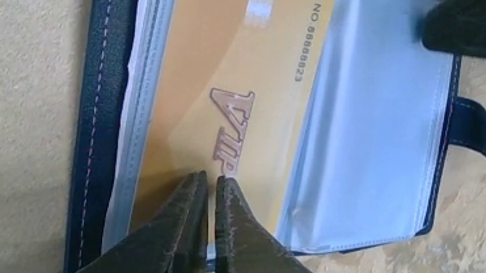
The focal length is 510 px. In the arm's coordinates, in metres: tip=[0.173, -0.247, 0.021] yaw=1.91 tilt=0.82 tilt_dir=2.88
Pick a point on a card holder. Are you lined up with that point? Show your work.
Card holder: pixel (467, 125)
Where the gripper would land if it went straight down: (190, 175)
Offset right in the image: about 0.133 m
Offset up in the image: about 0.000 m
Image right, in the arm's axes = (cos(yaw), sin(yaw)) = (cos(1.91), sin(1.91)) = (-0.333, 0.943)
Image up, in the arm's axes = (-sin(yaw), cos(yaw)) = (-0.943, -0.333)
Move = offset right * image right + offset up * image up = 0.133 * (-0.333, 0.943) + 0.000 * (-0.943, -0.333) = (-0.044, 0.125) m
Target = tip + move = (0.173, -0.247) + (-0.044, 0.125) = (0.129, -0.122) m
Length of the move = sqrt((-0.044)^2 + 0.125^2) = 0.133 m
Lined up (within 0.02 m)? 0.133 >= 0.02, so no
